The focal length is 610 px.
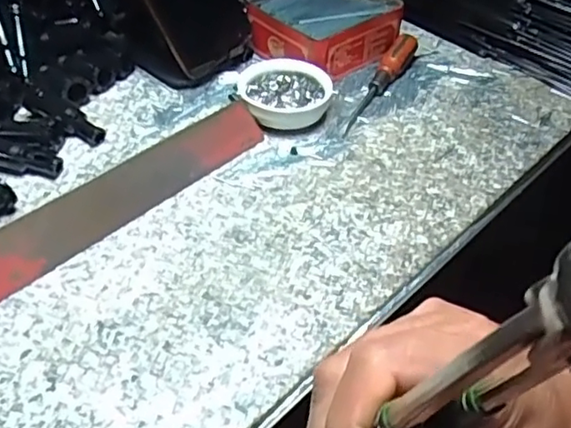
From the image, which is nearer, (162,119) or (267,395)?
(267,395)

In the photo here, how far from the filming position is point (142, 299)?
14.53 inches

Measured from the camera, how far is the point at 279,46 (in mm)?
532

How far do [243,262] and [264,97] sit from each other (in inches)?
6.67

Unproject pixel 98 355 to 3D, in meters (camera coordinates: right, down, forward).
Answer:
(-0.096, 0.073, 0.345)

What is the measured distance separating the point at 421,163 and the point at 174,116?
198mm

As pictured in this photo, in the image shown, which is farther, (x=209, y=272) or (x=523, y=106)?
(x=523, y=106)

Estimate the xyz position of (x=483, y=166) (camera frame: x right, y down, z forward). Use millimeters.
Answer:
(154, -36, 458)

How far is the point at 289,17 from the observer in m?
0.54

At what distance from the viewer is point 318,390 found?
20.6cm

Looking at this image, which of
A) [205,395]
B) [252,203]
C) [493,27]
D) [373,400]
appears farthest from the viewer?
[493,27]

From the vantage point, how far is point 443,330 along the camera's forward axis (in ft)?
0.66

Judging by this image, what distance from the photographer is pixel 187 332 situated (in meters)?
0.35

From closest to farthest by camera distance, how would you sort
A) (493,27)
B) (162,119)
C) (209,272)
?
(209,272)
(162,119)
(493,27)

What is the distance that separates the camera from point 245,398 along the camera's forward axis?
327 mm

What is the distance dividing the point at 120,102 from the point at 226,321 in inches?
9.26

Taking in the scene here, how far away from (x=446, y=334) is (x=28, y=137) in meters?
0.35

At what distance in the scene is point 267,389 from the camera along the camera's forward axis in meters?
0.33

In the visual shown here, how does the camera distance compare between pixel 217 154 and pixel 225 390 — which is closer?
pixel 225 390

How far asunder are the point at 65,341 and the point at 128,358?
36 millimetres

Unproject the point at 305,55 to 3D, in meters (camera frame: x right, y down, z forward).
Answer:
(0.017, -0.135, 0.512)

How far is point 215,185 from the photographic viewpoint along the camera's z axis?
1.441 ft

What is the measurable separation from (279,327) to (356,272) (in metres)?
0.06
